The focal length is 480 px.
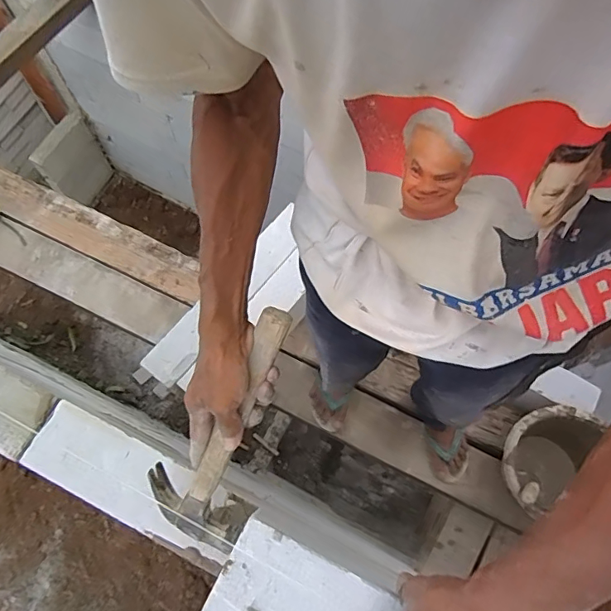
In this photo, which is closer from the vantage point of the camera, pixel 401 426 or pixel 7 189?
pixel 401 426

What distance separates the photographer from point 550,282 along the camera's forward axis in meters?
0.347

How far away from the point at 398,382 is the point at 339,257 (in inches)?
40.28

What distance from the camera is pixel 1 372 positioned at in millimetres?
709

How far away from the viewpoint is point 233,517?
64.6 cm

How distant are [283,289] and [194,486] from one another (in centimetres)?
72.2

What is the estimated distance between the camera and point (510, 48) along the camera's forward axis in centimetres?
19.5

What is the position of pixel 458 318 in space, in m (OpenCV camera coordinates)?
(0.128, 0.011, 0.399)

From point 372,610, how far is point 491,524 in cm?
106.6

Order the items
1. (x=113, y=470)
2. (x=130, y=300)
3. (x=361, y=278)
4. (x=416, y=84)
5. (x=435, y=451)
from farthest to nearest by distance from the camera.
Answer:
(x=130, y=300) > (x=435, y=451) > (x=113, y=470) > (x=361, y=278) > (x=416, y=84)

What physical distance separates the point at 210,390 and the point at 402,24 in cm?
38.6

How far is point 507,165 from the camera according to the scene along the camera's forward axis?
264 mm

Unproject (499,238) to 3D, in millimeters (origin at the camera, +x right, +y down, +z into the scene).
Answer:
(122, -43, 300)

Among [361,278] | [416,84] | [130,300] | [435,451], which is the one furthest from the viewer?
[130,300]

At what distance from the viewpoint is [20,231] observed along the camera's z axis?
1.532 metres

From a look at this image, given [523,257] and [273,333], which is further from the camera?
[273,333]

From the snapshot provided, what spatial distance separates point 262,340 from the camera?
0.520 meters

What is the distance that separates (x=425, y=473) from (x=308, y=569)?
0.919 meters

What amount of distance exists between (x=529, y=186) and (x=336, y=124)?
0.384 ft

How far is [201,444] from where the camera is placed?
21.68 inches

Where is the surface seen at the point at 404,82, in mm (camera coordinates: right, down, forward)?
(50, -112, 240)

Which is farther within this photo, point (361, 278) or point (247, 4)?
point (361, 278)

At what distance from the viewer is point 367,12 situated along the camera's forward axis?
0.207m
